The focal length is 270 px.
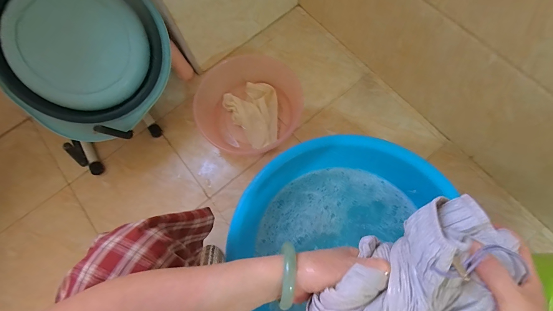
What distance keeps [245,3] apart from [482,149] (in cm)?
74.2

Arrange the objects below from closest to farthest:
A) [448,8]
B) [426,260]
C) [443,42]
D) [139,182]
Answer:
[426,260]
[448,8]
[443,42]
[139,182]

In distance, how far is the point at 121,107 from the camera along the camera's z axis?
0.663m

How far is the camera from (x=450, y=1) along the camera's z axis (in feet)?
1.718

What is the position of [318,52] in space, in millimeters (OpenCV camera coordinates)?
(131, -323, 861)

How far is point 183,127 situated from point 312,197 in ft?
1.440

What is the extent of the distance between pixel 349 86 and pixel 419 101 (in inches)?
7.73

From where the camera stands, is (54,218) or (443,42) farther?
(54,218)

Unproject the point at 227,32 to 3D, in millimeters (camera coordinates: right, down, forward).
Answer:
(-147, -366, 816)

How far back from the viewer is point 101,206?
78.9 cm

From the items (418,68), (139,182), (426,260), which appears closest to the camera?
(426,260)

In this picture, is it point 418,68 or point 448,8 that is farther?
point 418,68

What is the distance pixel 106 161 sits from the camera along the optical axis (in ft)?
2.653

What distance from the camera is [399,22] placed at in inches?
25.51

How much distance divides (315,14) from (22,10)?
0.745 meters

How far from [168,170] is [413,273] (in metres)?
0.691

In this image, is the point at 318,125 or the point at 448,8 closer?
the point at 448,8

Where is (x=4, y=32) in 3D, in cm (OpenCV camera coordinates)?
(-57.2, -25.8, 57.5)

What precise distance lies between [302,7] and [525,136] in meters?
0.711

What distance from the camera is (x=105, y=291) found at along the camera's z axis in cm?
24.8

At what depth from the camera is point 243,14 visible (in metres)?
0.802

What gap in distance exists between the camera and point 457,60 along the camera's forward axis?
1.925ft

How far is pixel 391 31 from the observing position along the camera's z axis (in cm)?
68.5
